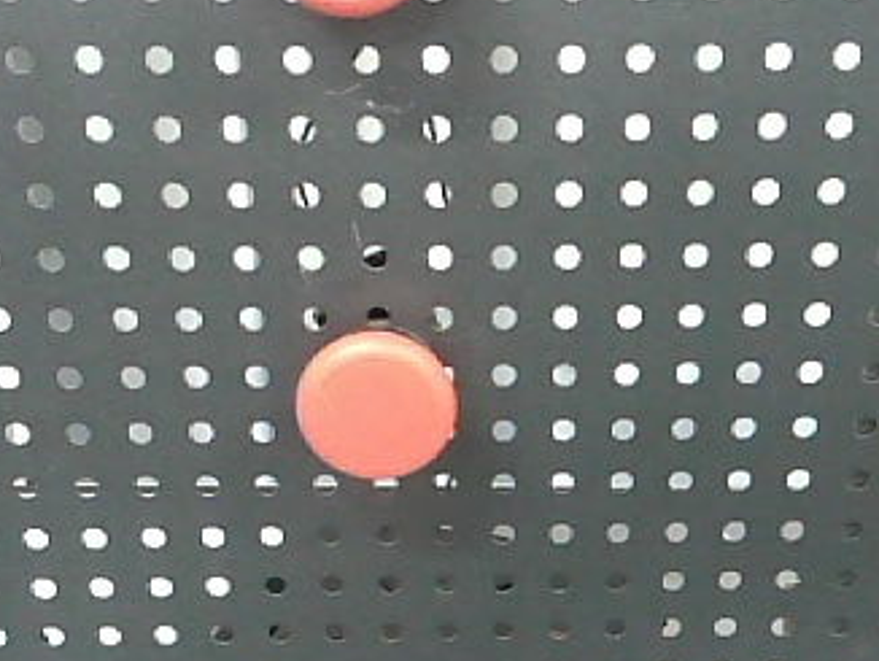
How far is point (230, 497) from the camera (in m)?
0.355
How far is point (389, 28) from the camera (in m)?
0.302
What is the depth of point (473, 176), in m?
0.319
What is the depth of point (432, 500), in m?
0.358
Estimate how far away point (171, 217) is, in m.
0.321
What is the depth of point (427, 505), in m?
0.358
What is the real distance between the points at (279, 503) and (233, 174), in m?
0.089
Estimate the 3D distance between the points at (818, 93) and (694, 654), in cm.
15.8
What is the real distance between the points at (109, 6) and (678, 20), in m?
0.129
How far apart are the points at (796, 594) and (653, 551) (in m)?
0.043
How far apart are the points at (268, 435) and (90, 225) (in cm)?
6.8
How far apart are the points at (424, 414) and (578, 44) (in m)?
0.093
